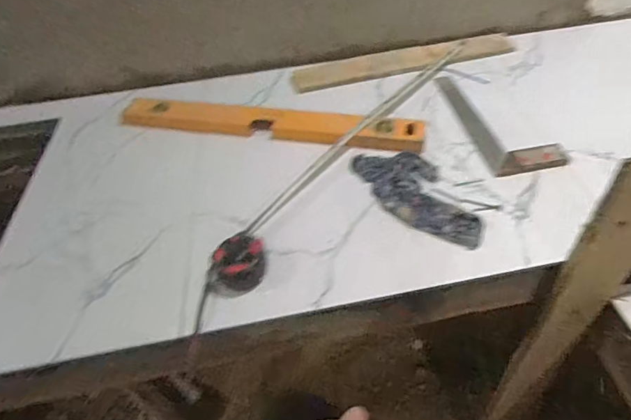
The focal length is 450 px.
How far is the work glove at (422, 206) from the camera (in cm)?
69.1
